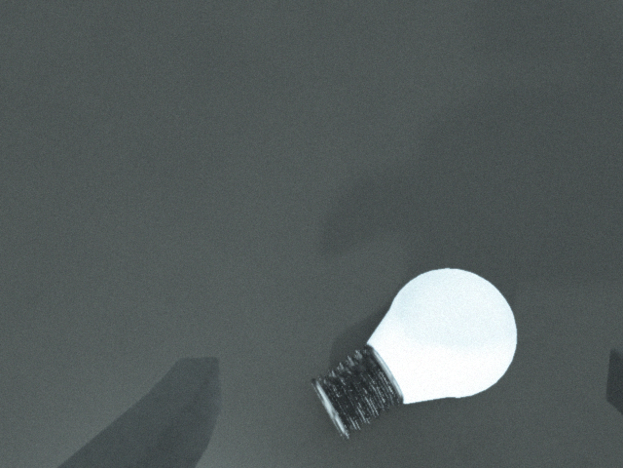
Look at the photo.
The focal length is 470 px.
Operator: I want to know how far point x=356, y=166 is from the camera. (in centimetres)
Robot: About 23.7 centimetres
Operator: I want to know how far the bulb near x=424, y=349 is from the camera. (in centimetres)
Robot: About 16.3 centimetres
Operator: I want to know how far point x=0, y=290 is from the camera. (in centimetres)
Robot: About 21.6 centimetres
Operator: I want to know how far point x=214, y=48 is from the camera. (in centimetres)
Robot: About 26.3 centimetres
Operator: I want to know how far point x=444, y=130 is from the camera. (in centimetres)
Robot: About 24.4 centimetres
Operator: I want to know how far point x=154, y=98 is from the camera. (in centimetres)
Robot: About 25.1 centimetres
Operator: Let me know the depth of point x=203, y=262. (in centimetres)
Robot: About 22.0 centimetres
